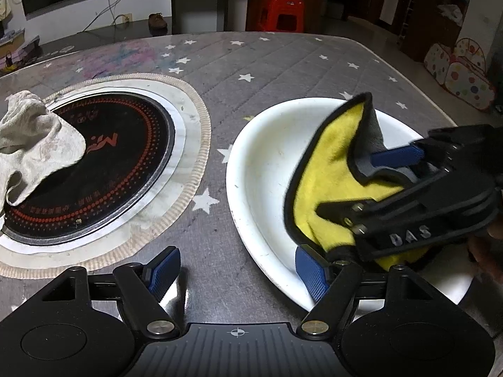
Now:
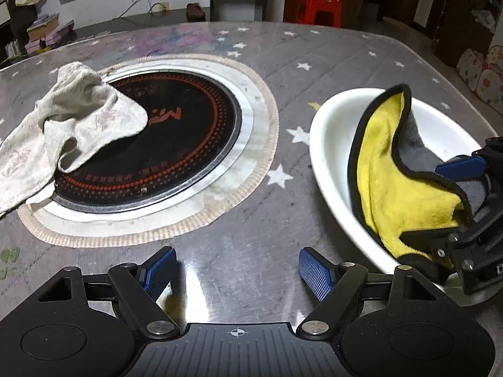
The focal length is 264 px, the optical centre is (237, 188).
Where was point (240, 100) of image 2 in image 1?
[175, 121]
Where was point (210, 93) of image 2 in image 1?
[147, 115]
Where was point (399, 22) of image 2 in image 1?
[364, 21]
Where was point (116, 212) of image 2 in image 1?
[55, 244]
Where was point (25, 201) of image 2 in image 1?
out of view
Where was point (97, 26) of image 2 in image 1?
[62, 40]
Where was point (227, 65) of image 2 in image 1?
[167, 83]
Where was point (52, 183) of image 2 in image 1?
[2, 216]
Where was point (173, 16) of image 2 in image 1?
[136, 27]
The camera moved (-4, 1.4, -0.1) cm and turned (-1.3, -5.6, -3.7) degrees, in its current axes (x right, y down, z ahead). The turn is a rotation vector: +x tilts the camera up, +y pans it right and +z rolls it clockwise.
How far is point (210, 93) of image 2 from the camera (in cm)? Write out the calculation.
In image 1: (147, 115)
Lens distortion: too large to triangulate
Estimated depth ≈ 29.7 cm
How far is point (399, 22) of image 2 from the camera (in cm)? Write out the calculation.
In image 1: (364, 21)
Lens distortion: too large to triangulate
Estimated depth ≈ 332.5 cm
